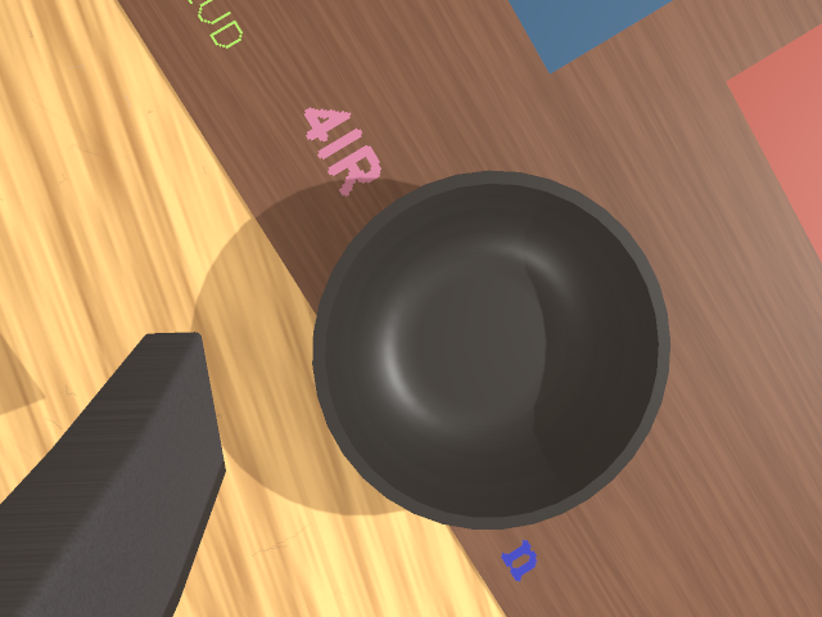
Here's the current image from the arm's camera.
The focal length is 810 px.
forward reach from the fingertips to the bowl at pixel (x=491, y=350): 0.096 m
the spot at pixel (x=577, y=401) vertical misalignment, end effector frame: down 0.059 m
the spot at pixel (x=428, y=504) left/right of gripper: left
